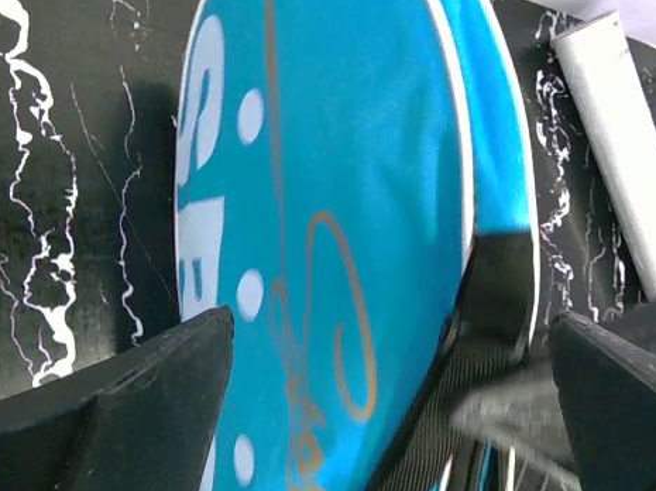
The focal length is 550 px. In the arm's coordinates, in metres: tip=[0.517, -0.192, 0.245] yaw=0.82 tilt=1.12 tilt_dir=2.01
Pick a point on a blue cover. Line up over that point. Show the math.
Blue cover: pixel (342, 164)
Spot straight below the gripper: (242, 319)
Offset right in the image ≈ 0.004 m
Offset up in the image ≈ 0.052 m
Image right, in the arm's axes = (cos(yaw), sin(yaw)) = (cos(0.82), sin(0.82)) = (0.682, 0.731)
Image up, in the arm's axes = (-sin(yaw), cos(yaw)) = (-0.731, 0.682)
Move = offset right · image right + offset up · image up = 0.004 · (0.682, 0.731) + 0.052 · (-0.731, 0.682) = (-0.035, 0.038) m
Goal = tip + move = (0.517, -0.192) + (-0.035, 0.038) = (0.482, -0.154) m
Distance to move = √((-0.035)² + 0.038²) = 0.052 m
Already lined up (within 0.02 m)? 0.052 ≥ 0.02, so no
